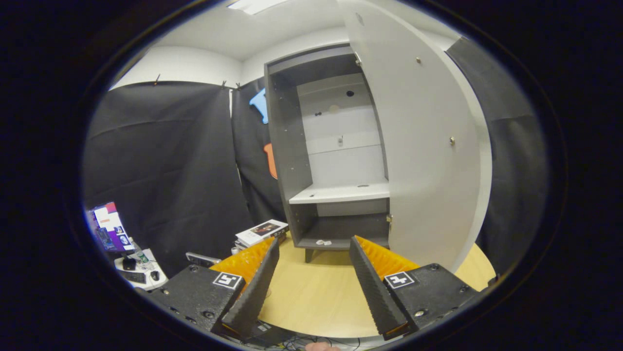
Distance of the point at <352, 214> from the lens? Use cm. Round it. It's 68 cm away.
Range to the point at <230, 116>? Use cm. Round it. Estimated at 98 cm.
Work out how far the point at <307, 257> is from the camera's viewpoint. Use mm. Depth: 552 mm.
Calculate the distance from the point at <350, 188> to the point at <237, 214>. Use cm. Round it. approx 83 cm
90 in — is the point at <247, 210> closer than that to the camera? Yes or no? Yes
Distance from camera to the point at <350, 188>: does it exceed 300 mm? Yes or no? Yes
